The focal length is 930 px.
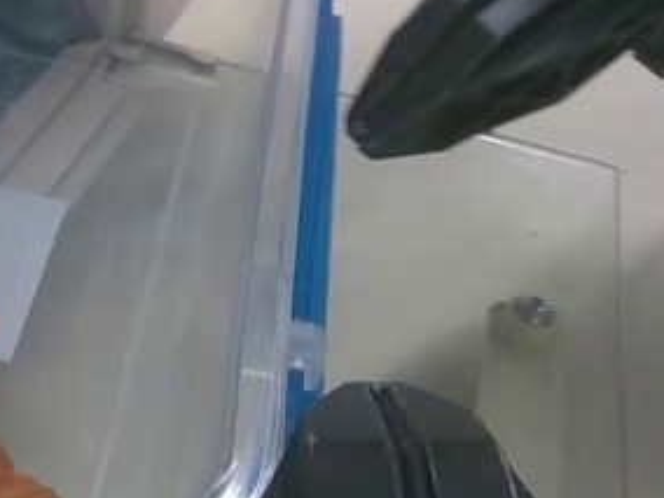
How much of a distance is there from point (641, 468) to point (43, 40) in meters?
0.20

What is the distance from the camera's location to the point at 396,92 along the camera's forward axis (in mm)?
179

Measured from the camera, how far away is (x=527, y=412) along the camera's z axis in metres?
0.20

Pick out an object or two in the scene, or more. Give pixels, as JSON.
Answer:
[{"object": "food container", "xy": [36, 263]}]

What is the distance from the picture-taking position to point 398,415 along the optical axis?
3.14 inches

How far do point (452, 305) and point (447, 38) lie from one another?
0.07 m

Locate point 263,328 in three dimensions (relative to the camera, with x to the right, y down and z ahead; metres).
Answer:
(-0.008, 0.009, 0.108)

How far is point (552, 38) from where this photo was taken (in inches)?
6.63

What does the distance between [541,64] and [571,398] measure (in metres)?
0.08

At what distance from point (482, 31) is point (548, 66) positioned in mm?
17

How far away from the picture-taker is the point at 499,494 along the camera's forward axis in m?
0.07

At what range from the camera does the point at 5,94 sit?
0.810ft

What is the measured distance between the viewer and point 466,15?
0.540 ft

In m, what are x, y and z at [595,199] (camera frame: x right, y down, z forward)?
(0.075, -0.014, 0.267)

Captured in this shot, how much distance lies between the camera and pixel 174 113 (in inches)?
10.02
